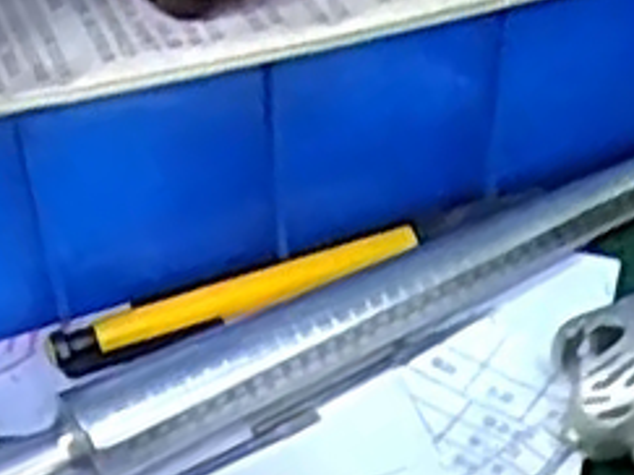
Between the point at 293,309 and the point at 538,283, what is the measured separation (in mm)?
63

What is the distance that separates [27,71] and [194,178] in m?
0.098

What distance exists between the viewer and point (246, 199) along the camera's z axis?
1.183ft

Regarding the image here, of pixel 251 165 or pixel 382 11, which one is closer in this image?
pixel 382 11

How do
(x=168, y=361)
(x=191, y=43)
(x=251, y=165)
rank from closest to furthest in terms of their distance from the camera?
(x=191, y=43)
(x=168, y=361)
(x=251, y=165)

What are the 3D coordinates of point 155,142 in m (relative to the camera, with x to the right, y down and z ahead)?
(-0.040, -0.023, 0.366)

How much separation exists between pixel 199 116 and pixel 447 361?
0.277 feet

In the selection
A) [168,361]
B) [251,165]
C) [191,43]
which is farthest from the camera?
[251,165]

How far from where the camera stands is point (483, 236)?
35.1 centimetres

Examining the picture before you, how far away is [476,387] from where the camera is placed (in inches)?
13.45

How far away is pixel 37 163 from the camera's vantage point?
1.136 feet

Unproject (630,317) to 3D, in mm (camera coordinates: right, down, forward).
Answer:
(66, 17, 316)

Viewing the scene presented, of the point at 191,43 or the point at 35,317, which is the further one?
the point at 35,317

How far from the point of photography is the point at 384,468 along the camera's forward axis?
32.6 centimetres

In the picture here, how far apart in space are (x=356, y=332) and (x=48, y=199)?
0.259ft

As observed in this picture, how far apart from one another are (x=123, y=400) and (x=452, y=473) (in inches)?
2.88

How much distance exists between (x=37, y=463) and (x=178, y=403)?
33 mm

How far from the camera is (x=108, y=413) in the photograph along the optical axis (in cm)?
31.5

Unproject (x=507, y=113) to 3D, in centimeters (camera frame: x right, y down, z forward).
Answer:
(4.5, -2.9, 35.8)

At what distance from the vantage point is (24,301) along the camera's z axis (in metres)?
0.351

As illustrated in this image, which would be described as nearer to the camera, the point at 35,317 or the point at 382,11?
the point at 382,11

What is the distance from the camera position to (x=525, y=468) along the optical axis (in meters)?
0.324

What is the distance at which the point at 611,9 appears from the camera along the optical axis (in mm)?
353
